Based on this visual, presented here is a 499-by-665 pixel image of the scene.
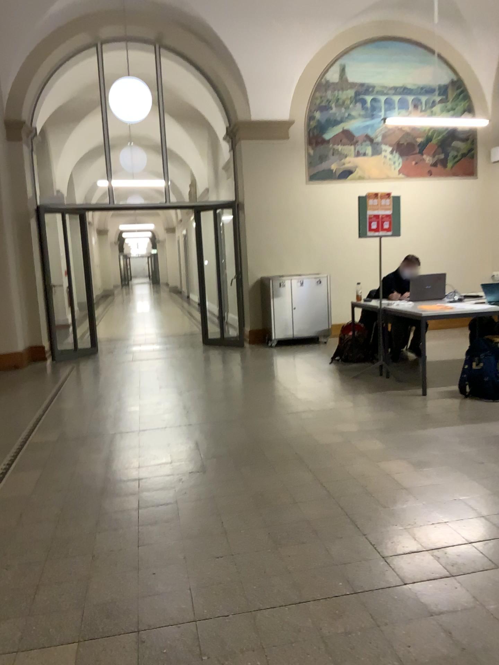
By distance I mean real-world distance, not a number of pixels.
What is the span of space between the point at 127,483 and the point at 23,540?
27.7 inches

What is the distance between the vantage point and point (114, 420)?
14.6 feet

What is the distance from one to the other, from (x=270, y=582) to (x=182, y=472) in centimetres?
127

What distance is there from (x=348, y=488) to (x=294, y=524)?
49cm

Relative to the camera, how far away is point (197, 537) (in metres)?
2.52

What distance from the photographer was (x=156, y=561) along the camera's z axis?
7.70 ft

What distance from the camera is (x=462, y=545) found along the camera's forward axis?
2330 mm

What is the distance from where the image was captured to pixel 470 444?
3.52 meters

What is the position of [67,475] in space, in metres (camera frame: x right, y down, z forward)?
(-1.10, 0.91, 3.36)

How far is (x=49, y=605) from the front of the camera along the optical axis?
6.84ft

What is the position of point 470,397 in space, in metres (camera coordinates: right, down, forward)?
(1.81, 0.59, 4.53)

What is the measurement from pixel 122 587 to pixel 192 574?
28 cm

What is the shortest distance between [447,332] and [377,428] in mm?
1343

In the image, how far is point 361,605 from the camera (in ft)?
6.48

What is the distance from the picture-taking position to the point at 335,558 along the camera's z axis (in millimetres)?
2283

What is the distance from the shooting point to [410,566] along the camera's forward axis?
219 cm

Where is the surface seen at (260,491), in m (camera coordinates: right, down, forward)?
(0.06, 0.90, 2.99)
